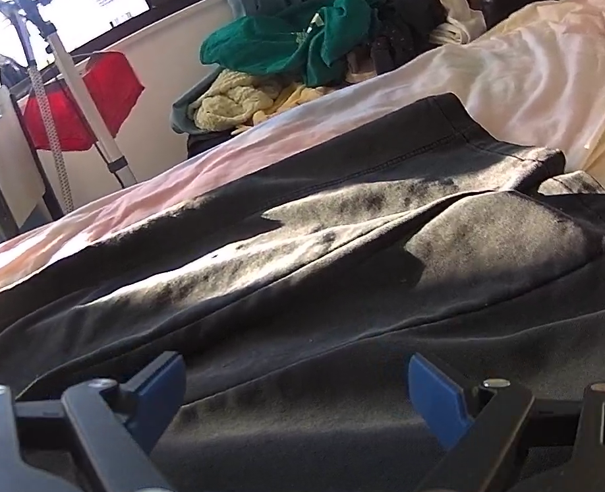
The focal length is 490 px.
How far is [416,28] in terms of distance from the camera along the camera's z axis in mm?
1254

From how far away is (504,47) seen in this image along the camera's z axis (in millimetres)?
659

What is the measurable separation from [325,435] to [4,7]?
1.336 m

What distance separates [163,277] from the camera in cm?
44.6

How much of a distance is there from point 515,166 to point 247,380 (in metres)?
0.287

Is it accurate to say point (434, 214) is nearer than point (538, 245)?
No

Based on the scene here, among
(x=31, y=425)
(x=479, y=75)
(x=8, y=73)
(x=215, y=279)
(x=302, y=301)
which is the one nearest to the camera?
(x=31, y=425)

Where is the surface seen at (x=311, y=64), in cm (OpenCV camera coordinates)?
(2.6, -52.7, 136.7)

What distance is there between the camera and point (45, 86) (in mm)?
1225

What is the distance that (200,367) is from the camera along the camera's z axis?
342 millimetres

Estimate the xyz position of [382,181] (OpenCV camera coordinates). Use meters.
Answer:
(0.079, -0.063, 0.477)

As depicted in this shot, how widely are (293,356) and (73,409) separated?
246mm

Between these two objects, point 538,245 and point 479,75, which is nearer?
point 538,245

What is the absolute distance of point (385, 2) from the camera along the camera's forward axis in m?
1.330

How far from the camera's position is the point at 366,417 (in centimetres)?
25.3

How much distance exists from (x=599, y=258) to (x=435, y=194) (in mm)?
181

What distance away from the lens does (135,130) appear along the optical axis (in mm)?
1759

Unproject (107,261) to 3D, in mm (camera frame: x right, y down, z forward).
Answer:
(-216, 17, 518)

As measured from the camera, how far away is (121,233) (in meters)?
0.533

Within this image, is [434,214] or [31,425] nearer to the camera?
[31,425]

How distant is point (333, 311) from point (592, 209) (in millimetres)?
210

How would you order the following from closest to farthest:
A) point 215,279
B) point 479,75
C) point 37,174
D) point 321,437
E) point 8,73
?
point 321,437
point 215,279
point 479,75
point 37,174
point 8,73

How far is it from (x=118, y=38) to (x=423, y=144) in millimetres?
1593
